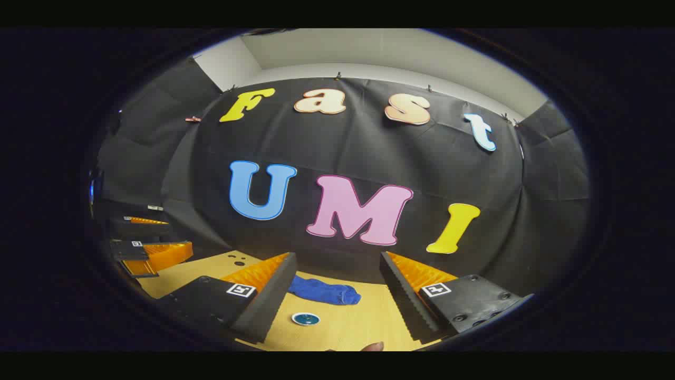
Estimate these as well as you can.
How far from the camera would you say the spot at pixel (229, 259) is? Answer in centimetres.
approximately 68.7 centimetres

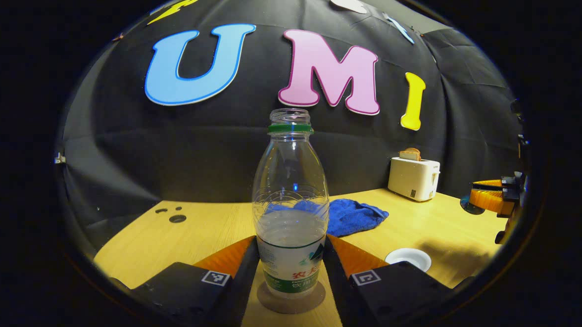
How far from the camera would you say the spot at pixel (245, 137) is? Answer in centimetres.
approximately 38.9 centimetres

